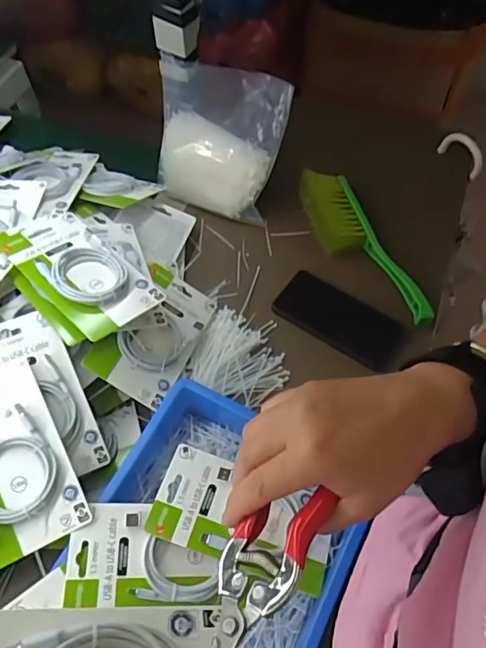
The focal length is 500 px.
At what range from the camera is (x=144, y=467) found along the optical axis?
1.785 ft

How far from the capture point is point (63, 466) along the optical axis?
482 millimetres

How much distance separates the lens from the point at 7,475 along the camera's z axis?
478 mm

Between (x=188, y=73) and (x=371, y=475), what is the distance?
59.3 centimetres

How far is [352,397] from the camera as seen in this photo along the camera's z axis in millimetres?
280

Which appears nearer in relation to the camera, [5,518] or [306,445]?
[306,445]

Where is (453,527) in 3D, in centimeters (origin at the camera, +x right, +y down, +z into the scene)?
(12.7, 12.3, 29.6)

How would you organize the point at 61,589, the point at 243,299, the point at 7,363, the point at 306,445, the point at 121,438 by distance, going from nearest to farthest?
the point at 306,445
the point at 61,589
the point at 7,363
the point at 121,438
the point at 243,299

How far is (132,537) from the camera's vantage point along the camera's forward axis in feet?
1.550

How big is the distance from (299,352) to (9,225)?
389 millimetres

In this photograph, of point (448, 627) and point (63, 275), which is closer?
point (448, 627)

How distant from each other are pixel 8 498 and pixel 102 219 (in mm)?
377

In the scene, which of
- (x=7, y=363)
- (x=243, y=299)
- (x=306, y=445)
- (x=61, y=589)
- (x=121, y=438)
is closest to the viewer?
(x=306, y=445)

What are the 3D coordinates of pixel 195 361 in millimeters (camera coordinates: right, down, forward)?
(-59, 47, 622)

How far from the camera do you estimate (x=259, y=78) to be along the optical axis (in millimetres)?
669

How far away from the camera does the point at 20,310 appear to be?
54.6 cm

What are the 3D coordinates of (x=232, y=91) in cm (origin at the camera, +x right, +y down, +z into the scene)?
(-1.4, -31.2, 68.9)

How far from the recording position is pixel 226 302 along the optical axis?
693 mm

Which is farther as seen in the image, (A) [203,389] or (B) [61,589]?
(A) [203,389]

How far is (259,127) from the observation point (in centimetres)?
69.0

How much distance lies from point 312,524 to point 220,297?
0.456 metres

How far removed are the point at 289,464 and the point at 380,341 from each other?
42.3 centimetres

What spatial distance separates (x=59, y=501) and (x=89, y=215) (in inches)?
15.37
